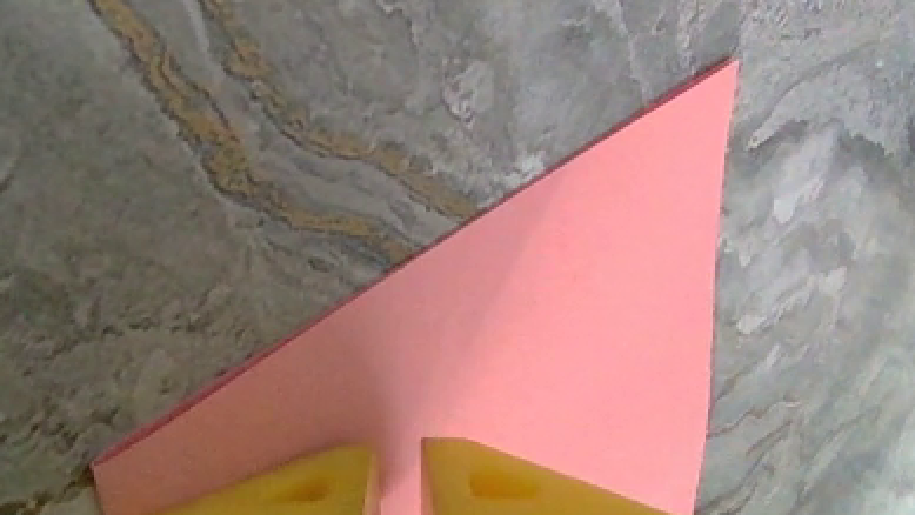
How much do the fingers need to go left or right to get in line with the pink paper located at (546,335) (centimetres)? 1.9 cm right
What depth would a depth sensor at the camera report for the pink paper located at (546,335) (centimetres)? About 11.3 cm
